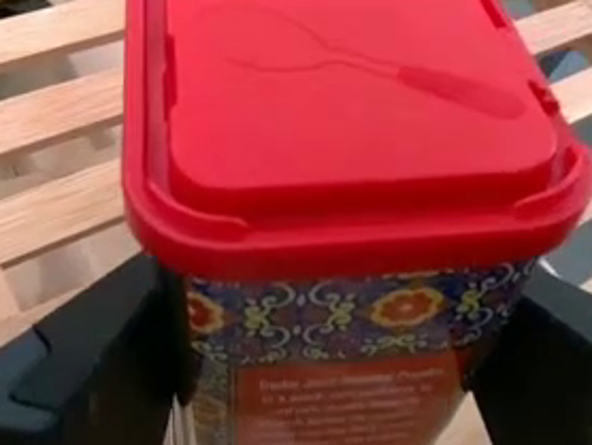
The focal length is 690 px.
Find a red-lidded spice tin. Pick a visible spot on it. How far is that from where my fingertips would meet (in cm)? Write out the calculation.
Where the fingertips would meet: pixel (324, 274), depth ≈ 10.9 cm
Red-lidded spice tin: pixel (360, 171), depth ≈ 6.4 cm
Ahead = object depth - fingertip depth = 6.4 - 10.9 = -4.5 cm
Right of the fingertips ≈ -0.1 cm
Down from the fingertips ≈ -1.7 cm
Straight-line distance = √(ahead² + right² + down²) = √((-4.5)² + (-0.1)² + (-1.7)²) = 4.8 cm
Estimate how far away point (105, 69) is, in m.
0.187
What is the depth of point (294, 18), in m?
0.076
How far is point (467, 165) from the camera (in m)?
0.064
